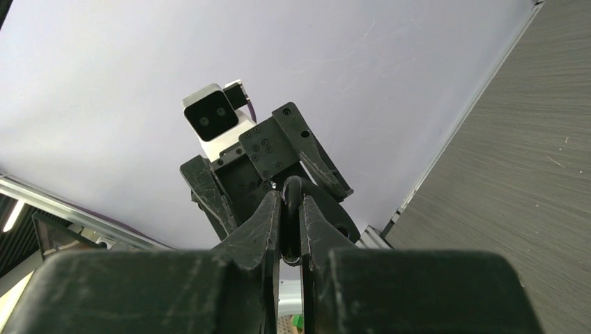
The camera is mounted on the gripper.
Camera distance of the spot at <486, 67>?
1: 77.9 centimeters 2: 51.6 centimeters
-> 1
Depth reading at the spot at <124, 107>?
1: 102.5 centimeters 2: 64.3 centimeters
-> 2
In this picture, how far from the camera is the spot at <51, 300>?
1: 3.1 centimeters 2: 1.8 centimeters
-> 1
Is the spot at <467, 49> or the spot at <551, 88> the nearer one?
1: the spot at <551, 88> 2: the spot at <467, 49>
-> 1
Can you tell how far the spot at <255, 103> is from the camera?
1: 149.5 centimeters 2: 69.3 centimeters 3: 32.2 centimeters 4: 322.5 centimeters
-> 2
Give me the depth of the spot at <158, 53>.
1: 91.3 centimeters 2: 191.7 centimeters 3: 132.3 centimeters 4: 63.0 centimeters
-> 4
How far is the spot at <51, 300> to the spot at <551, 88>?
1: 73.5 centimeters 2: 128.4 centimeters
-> 1
